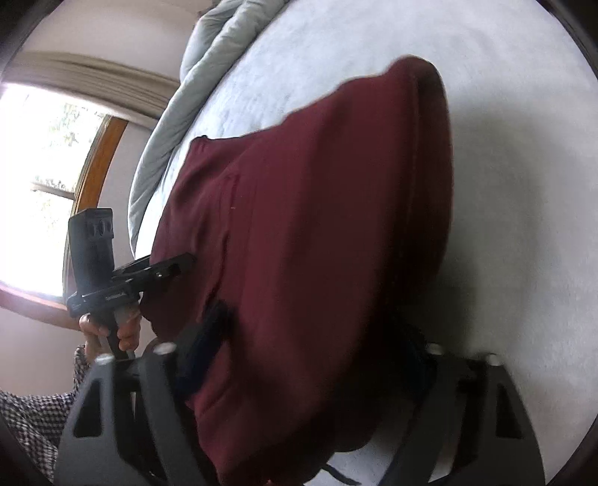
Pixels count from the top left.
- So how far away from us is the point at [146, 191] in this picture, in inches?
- 28.5 inches
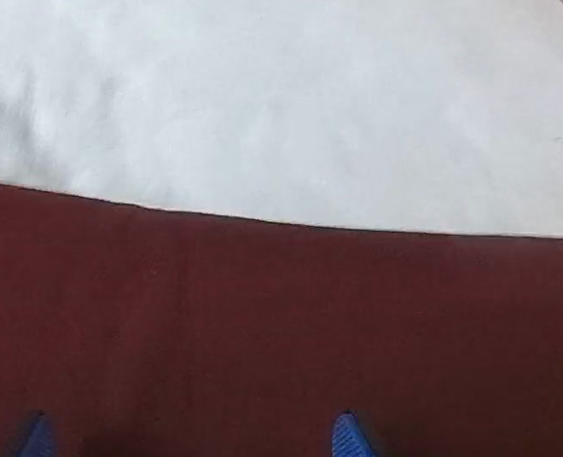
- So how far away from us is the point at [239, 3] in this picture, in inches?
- 15.4 inches
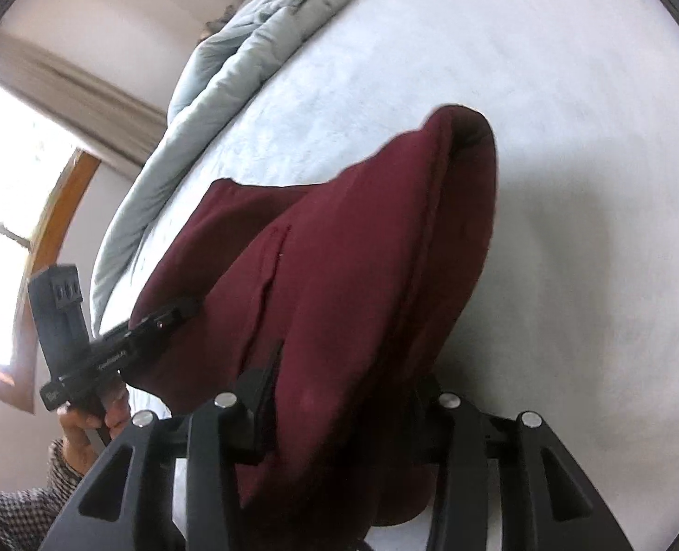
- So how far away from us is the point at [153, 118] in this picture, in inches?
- 40.7 inches
